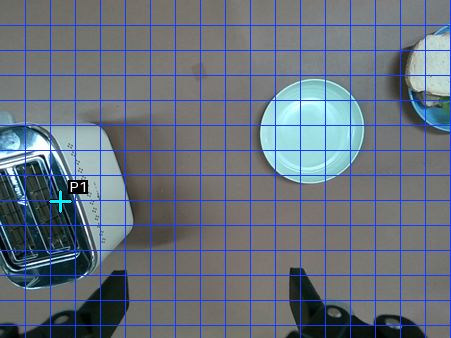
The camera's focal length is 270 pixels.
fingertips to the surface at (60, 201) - 33 cm
